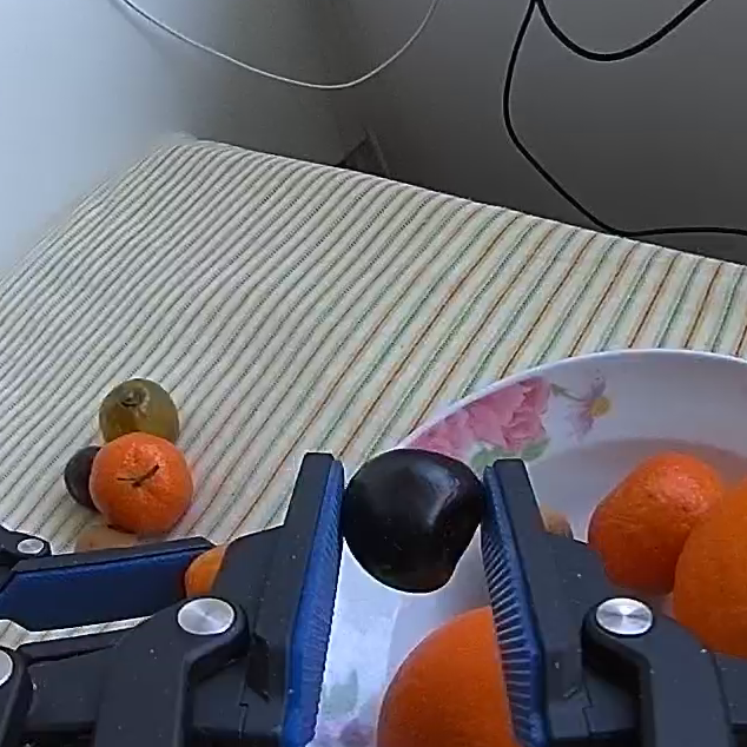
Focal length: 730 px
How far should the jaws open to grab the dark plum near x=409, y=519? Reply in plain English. In reality, the dark plum near x=409, y=519 is 2.2 cm wide.
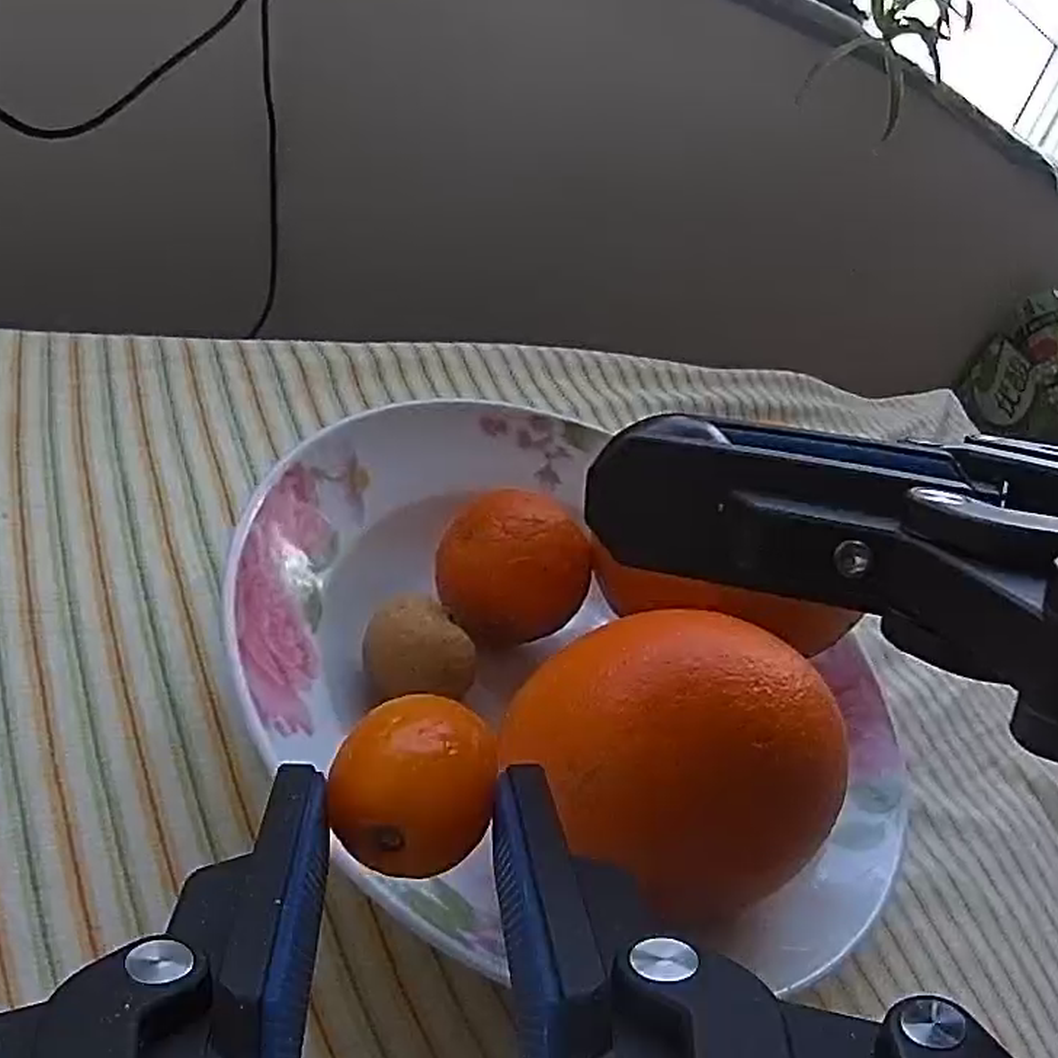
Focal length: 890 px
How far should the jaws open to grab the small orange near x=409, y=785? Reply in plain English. In reality, the small orange near x=409, y=785 is 2.2 cm wide.
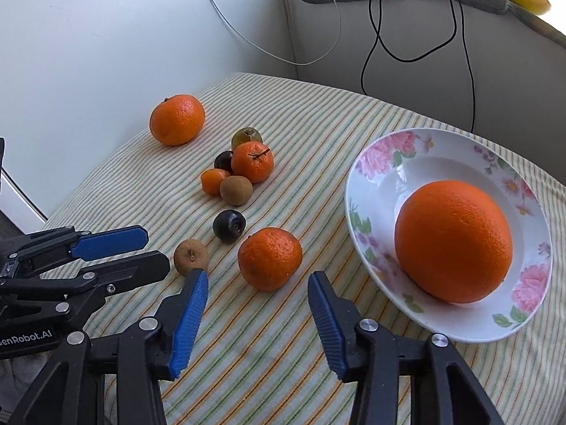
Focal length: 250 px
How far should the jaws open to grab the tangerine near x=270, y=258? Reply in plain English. In reality, the tangerine near x=270, y=258 is 3.3 cm wide.
